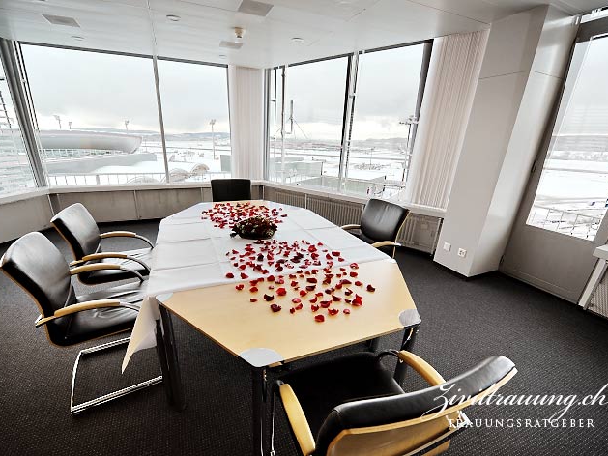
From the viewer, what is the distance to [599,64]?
2.49 metres

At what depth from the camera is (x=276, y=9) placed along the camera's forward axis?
2455mm

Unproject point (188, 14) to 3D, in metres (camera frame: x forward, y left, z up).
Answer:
(2.55, 1.14, 2.11)

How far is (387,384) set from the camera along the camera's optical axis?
119 cm

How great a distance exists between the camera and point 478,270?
3.11 meters

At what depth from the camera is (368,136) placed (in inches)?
159

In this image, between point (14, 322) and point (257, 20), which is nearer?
point (14, 322)

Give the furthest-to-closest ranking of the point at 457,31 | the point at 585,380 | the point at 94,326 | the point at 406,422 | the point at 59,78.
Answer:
the point at 59,78
the point at 457,31
the point at 585,380
the point at 94,326
the point at 406,422

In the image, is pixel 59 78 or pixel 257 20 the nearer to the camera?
pixel 257 20

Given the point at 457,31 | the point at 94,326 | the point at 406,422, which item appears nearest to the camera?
the point at 406,422

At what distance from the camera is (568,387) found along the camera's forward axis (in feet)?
6.01

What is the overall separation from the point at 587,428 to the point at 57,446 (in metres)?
2.91

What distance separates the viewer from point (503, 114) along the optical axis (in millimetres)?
2641

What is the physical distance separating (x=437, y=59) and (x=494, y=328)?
302cm

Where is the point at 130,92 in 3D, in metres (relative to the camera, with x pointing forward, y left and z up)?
(4.10, 2.78, 2.17)

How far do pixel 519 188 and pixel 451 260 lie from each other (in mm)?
1026

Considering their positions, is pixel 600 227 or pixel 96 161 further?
pixel 96 161

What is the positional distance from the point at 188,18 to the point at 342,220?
314cm

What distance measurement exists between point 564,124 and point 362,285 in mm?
2871

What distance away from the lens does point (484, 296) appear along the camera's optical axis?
282cm

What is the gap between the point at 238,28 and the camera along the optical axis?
2863mm

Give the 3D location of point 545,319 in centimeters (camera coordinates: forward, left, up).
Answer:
(252, -223, -84)

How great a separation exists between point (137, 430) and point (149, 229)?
3455 mm
